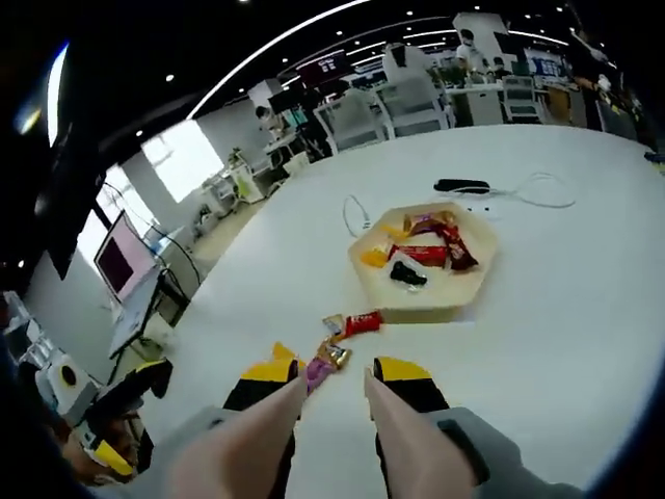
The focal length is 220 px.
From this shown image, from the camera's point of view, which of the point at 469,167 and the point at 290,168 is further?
the point at 290,168

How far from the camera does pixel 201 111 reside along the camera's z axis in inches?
152.85

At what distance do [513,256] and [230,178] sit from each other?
4.435m

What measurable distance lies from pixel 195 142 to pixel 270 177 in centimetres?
262.6

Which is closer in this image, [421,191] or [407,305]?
[407,305]

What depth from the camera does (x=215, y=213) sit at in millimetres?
4155

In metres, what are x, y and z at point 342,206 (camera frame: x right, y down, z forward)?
(0.015, -0.123, 0.523)

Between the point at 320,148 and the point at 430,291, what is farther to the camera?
the point at 320,148

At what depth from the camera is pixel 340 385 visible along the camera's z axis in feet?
0.717

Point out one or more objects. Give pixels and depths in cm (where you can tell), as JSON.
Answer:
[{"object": "purple packet", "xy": [318, 370], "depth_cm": 22.6}, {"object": "wooden tray", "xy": [416, 301], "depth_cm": 24.4}, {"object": "small gold sweet", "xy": [335, 353], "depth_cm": 24.2}, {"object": "red packet", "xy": [363, 324], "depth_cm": 25.4}, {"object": "white worktop", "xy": [561, 344]}]

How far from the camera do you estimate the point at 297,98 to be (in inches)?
117.46

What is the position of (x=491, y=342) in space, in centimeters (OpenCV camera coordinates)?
(16.2, 8.9, 17.4)

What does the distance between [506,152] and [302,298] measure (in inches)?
24.41

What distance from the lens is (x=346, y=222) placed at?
45.2cm

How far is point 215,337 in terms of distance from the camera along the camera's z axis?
36.8 centimetres

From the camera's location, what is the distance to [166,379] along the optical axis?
322 millimetres

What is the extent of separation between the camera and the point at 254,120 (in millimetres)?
5213

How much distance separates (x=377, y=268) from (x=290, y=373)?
240mm
